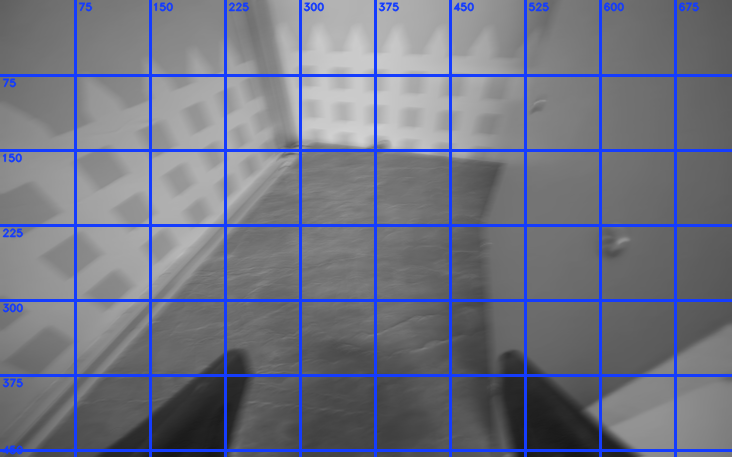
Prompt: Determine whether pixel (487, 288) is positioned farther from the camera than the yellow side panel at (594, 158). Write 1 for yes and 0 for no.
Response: 1

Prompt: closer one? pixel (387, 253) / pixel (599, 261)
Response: Pixel (599, 261).

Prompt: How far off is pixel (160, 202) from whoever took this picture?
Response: About 298 millimetres from the camera.

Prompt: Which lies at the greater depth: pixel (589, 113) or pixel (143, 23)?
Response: My answer is pixel (143, 23).

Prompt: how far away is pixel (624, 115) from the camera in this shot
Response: Somewhere near 91 millimetres.

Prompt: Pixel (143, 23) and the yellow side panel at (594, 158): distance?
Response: That's roughly 388 millimetres.

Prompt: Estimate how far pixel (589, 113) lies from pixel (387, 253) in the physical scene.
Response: They're about 191 millimetres apart.

